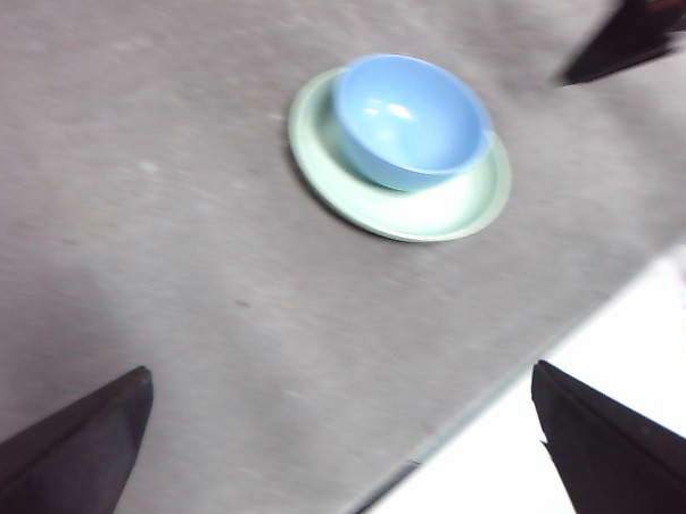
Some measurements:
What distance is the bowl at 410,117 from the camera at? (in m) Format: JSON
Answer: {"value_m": 0.485}
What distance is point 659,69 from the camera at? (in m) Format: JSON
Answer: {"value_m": 0.705}
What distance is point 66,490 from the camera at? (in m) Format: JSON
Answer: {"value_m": 0.091}
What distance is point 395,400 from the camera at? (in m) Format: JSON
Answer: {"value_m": 0.360}
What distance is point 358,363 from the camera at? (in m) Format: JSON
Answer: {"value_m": 0.367}
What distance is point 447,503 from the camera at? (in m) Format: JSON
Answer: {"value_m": 0.337}
